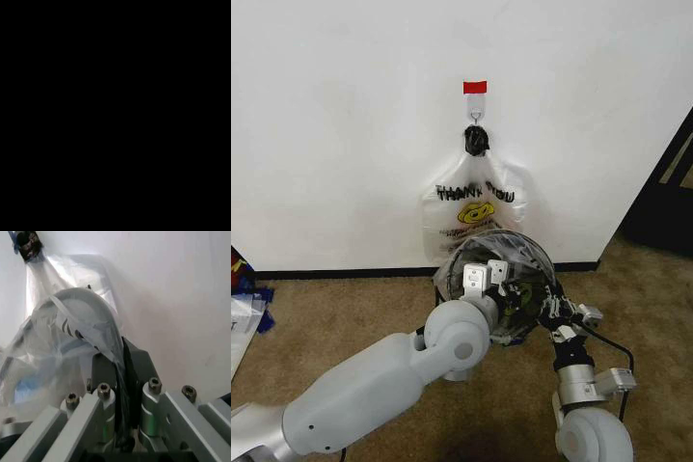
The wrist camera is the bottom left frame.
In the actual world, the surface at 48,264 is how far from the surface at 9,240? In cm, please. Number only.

11.0

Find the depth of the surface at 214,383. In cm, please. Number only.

48.7

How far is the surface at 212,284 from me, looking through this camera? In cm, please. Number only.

40.8

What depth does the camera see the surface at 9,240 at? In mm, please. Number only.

355

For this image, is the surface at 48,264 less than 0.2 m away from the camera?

no

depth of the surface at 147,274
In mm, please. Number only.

393

